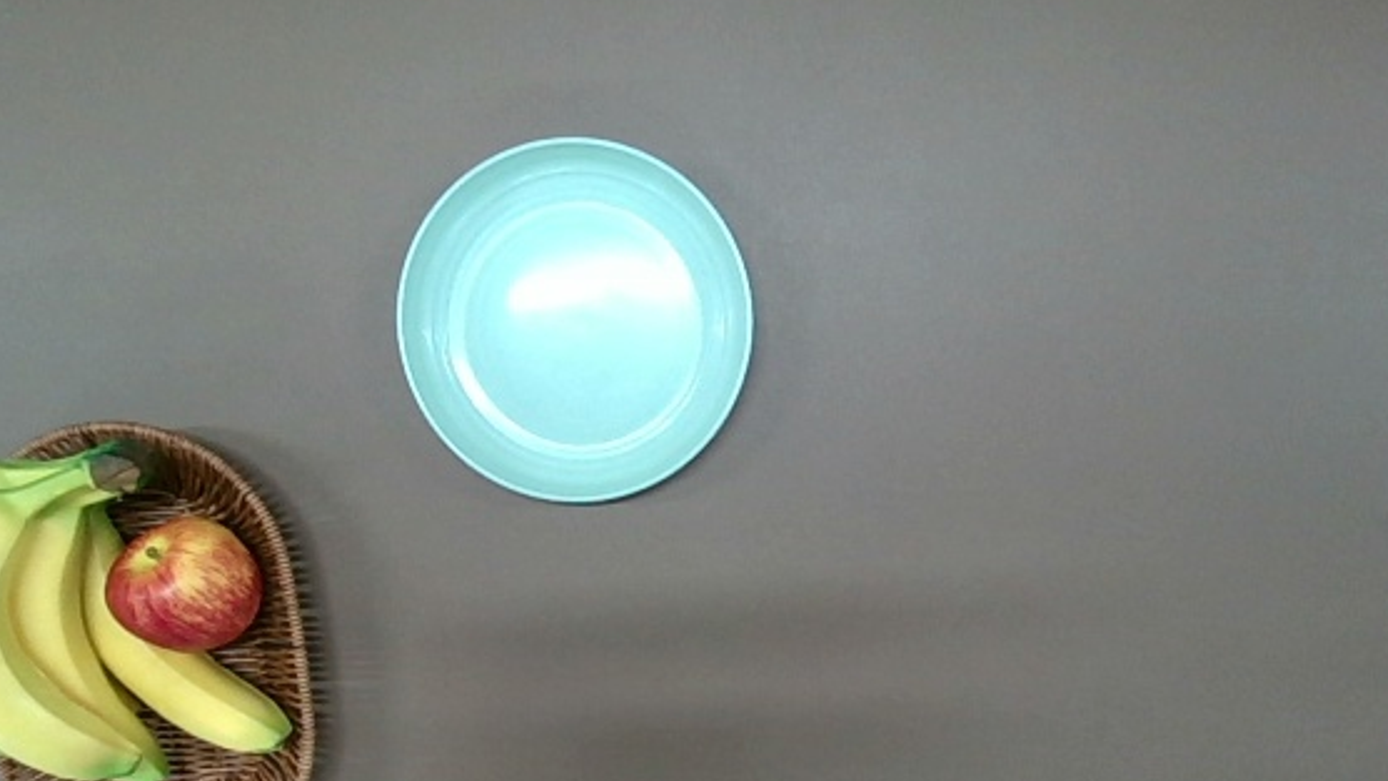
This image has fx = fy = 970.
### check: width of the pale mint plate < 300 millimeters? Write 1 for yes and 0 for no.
1

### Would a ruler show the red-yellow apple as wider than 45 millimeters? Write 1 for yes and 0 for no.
1

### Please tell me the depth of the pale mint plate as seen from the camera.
551 millimeters

